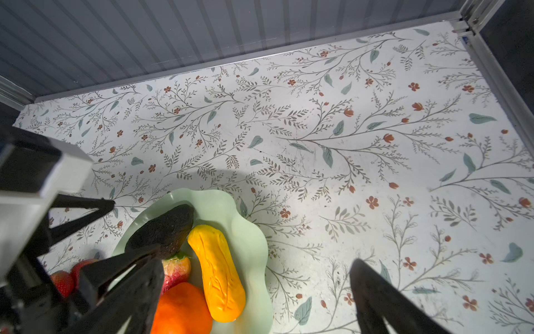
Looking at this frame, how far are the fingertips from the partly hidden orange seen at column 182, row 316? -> about 18.3 centimeters
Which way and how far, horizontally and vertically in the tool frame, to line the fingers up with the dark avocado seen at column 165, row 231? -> 11.8 centimeters to the left; 9.7 centimeters down
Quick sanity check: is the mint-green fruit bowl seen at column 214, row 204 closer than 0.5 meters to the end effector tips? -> yes
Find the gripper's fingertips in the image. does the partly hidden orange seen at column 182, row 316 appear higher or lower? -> lower
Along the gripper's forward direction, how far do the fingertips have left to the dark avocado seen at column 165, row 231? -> about 12.0 centimeters
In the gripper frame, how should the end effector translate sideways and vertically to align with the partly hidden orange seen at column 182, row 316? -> 8.4 centimeters to the left; 15.3 centimeters down
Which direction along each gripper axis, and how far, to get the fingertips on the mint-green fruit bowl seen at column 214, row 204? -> 6.1 centimeters to the left; 8.6 centimeters down; 15.7 centimeters forward
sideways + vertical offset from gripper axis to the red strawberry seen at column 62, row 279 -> 28.3 centimeters to the left; 17.7 centimeters down
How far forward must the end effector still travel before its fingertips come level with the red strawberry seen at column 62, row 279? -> about 11.3 centimeters
